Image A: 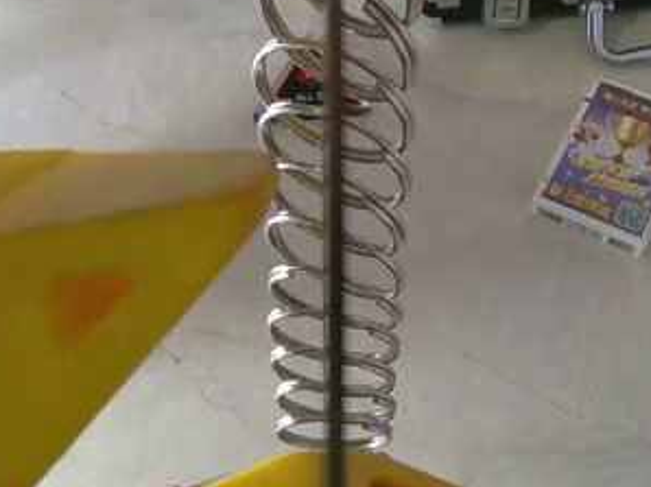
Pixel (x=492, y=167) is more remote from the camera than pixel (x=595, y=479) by 78 mm.
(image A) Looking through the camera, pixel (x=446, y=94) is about 502 mm away.
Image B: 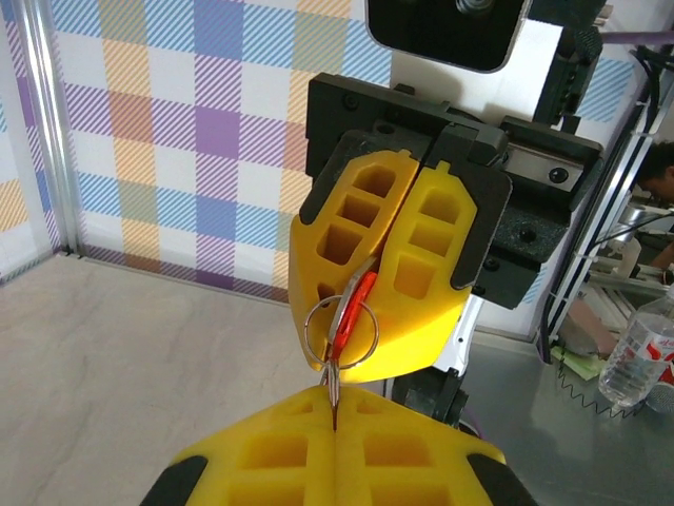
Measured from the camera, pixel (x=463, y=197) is 115 mm away.
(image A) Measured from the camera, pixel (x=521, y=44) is 511 mm away.
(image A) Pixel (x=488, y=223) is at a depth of 462 mm.
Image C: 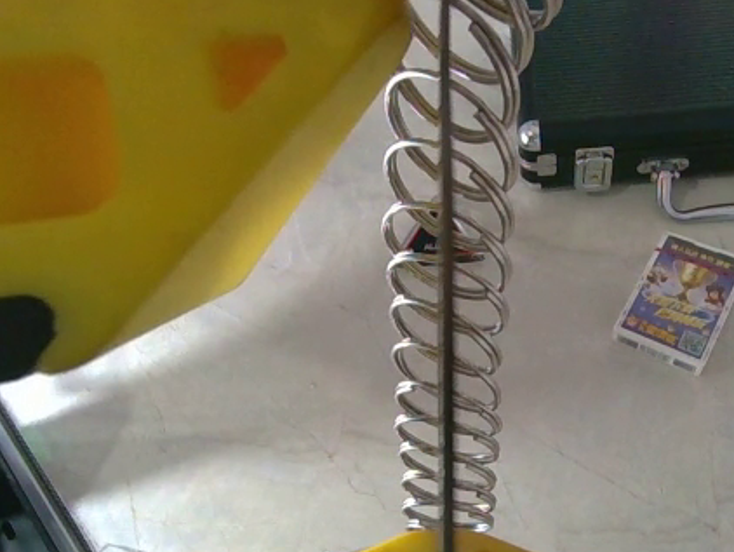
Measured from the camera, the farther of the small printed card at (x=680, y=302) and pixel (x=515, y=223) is pixel (x=515, y=223).
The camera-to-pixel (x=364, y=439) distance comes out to 446 mm.
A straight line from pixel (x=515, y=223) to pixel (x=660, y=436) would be 190 mm long.
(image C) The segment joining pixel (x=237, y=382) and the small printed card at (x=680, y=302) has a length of 309 mm.
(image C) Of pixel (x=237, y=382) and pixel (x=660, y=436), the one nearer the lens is pixel (x=660, y=436).
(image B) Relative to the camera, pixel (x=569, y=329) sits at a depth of 801 mm.
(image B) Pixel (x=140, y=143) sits 812 mm from the camera.
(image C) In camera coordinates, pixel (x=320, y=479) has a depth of 437 mm.
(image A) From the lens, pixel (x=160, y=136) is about 515 mm away.
